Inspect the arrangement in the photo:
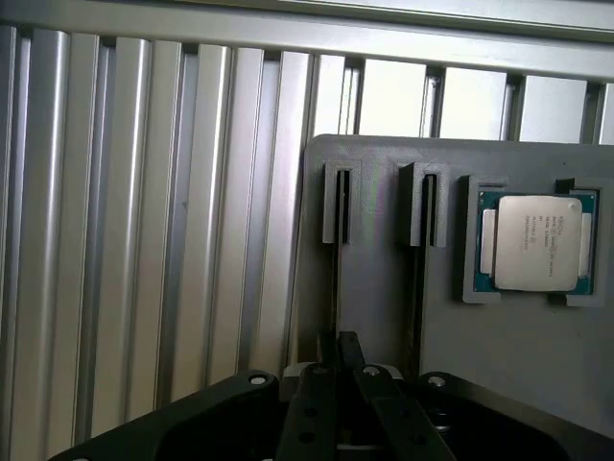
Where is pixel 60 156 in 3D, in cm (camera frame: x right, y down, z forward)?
(-12.3, -4.0, 18.7)

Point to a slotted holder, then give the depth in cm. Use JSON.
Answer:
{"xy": [341, 204], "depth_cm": 16.3}

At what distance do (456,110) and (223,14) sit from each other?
12.4cm

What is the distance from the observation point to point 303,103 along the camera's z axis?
185mm

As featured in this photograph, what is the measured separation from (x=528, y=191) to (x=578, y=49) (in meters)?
0.078

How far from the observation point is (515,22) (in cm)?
18.3

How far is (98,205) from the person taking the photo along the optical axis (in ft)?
0.617

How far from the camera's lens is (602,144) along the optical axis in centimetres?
18.0

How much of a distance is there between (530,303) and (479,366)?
3.9cm

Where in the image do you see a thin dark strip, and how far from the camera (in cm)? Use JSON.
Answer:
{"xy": [335, 289], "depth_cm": 17.4}

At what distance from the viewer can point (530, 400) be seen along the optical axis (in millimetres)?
184

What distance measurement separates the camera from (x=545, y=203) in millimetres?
168

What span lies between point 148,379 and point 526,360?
188 millimetres

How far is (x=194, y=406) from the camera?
0.291 ft

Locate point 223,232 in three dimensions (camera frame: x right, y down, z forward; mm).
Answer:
(-41, -1, 188)

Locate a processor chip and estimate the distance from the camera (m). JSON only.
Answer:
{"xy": [532, 245], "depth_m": 0.169}

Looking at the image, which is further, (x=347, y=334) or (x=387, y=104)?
(x=387, y=104)

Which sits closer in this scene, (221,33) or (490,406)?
(490,406)

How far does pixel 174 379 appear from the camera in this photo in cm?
19.0

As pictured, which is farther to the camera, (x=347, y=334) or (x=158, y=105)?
(x=158, y=105)
